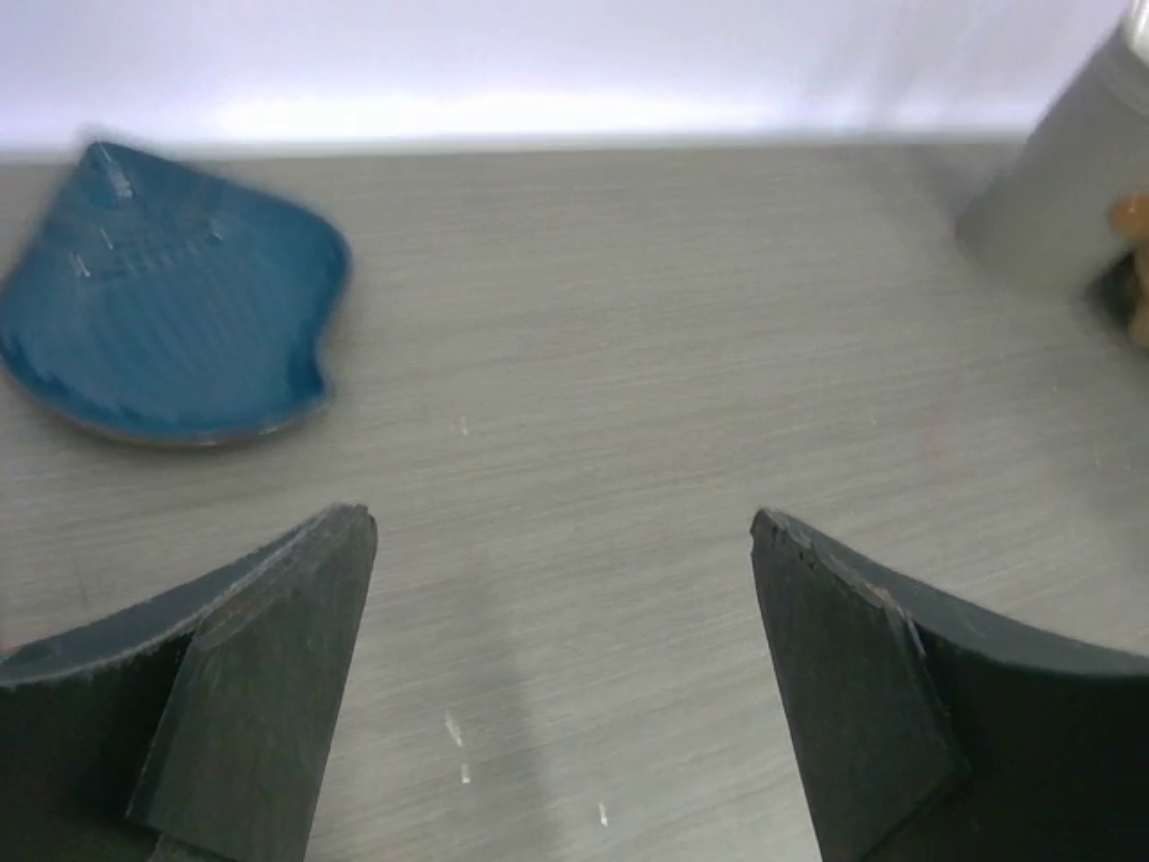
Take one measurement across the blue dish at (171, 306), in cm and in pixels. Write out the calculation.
Real span ≈ 14.4 cm
Opposite edges: (18, 260), (319, 351)
Span in pixels = sqrt((319 - 18)^2 + (351 - 260)^2) = 314 px
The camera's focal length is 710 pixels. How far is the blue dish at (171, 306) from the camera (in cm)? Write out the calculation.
Depth = focal length * real span / span in pixels = 710 * 14.4 / 314 = 32.6 cm
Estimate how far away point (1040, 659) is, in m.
0.069
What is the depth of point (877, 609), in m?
0.091
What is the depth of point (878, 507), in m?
0.381
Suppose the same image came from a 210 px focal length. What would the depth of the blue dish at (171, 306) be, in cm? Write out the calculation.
Depth = focal length * real span / span in pixels = 210 * 14.4 / 314 = 9.6 cm
